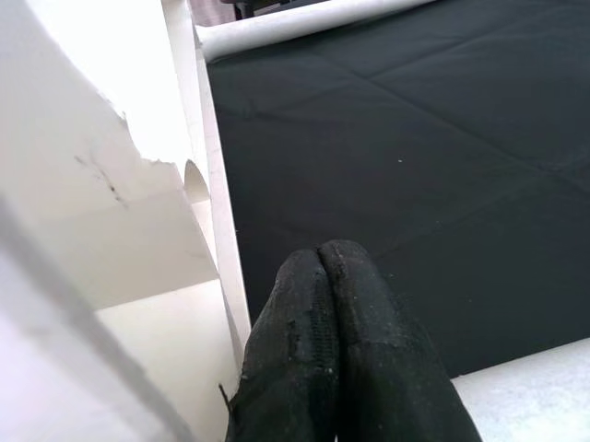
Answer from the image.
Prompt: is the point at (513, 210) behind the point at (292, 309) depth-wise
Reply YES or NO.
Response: YES.

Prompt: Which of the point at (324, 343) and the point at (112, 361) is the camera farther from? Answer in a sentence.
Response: Of the point at (324, 343) and the point at (112, 361), the one with the larger depth is the point at (112, 361).

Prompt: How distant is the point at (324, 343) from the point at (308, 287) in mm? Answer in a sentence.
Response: A straight line from the point at (308, 287) to the point at (324, 343) would be 11 millimeters long.

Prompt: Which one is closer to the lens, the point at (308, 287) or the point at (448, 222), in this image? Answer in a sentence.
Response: From the camera's viewpoint, the closer of the point at (308, 287) and the point at (448, 222) is the point at (308, 287).

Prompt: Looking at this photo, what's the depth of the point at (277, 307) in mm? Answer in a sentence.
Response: The range from the camera to the point at (277, 307) is 68 millimeters.

